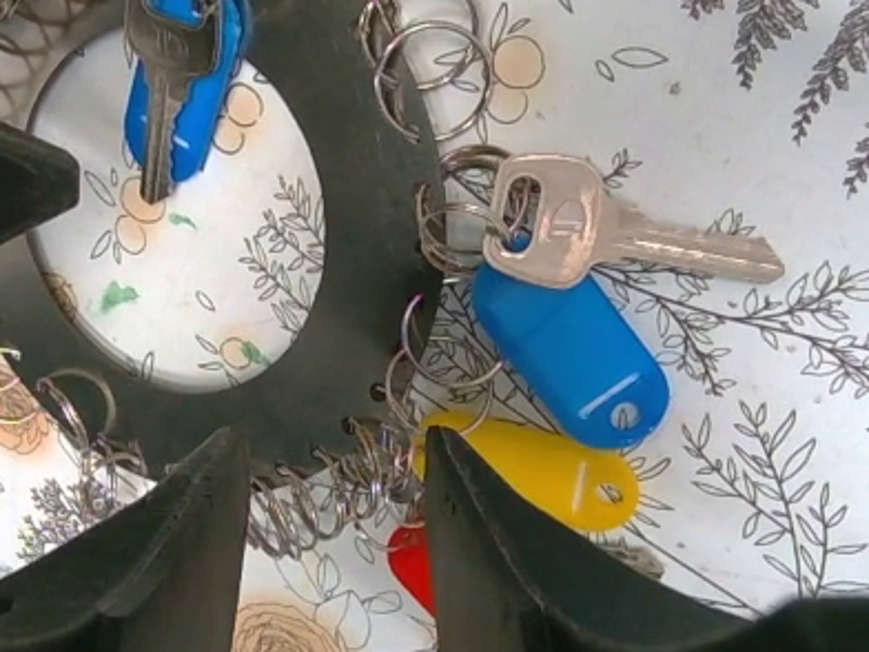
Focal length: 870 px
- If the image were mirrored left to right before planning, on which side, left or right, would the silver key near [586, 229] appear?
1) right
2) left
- 2)
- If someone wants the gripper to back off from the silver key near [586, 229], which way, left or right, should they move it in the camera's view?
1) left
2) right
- 1)
